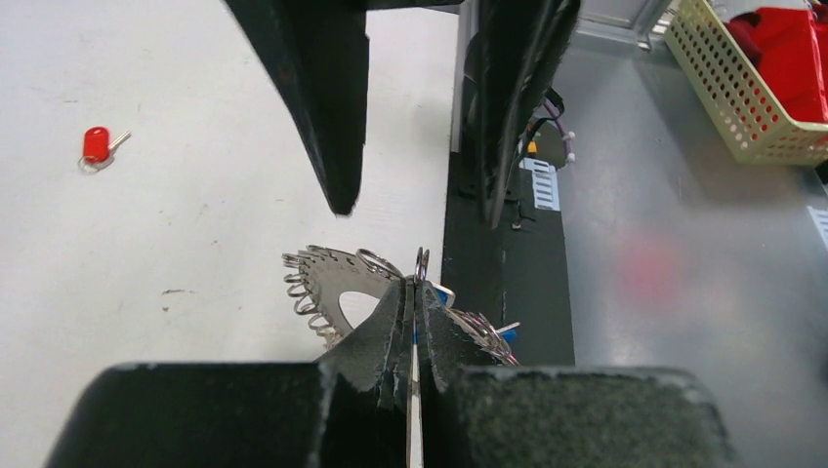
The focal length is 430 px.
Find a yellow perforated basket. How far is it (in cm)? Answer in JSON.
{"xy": [768, 138], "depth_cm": 50.3}
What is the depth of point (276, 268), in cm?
38.1
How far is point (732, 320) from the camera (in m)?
0.430
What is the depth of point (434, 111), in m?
0.511
